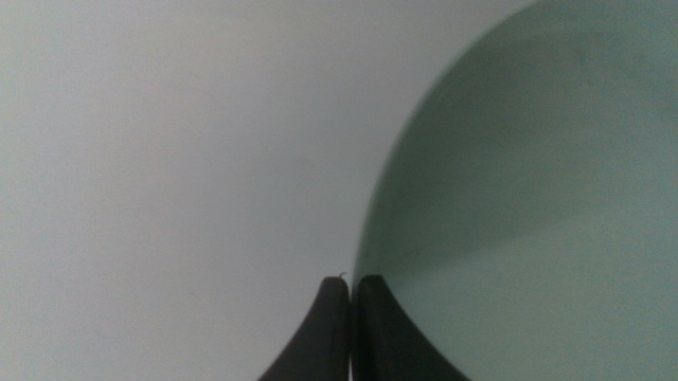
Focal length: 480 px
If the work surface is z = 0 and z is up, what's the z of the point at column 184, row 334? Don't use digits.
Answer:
zero centimetres
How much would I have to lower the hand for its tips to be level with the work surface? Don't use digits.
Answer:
eighteen centimetres
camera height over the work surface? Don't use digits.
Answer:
thirty centimetres
